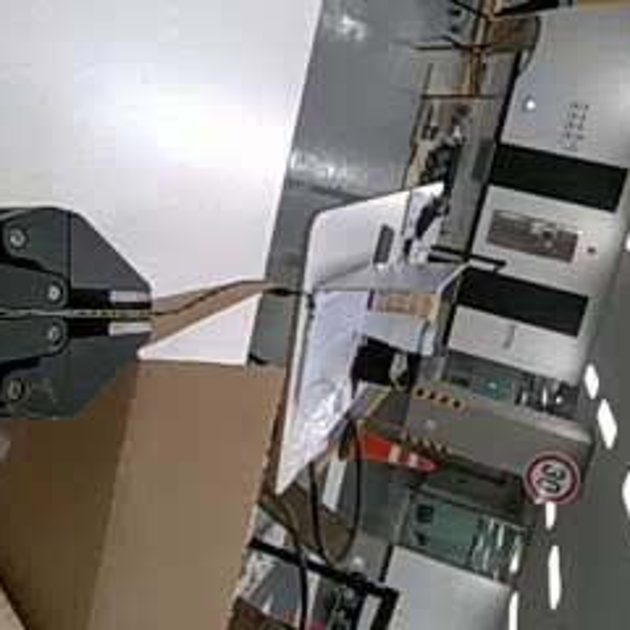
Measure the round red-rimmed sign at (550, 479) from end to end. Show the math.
Real size ≈ 43.2 cm
Endpoints: (526, 479), (578, 479)
Size in the image = 578 − 526 = 52 px
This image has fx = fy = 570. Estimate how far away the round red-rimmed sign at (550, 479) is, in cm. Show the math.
Depth = focal length × real size ÷ size in the image = 570 × 43.2 ÷ 52 = 473.5 cm
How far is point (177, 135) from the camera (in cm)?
40.8
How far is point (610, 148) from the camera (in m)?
9.85
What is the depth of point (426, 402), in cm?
846.0
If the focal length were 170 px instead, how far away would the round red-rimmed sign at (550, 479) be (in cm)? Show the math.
Depth = focal length × real size ÷ size in the image = 170 × 43.2 ÷ 52 = 141.2 cm
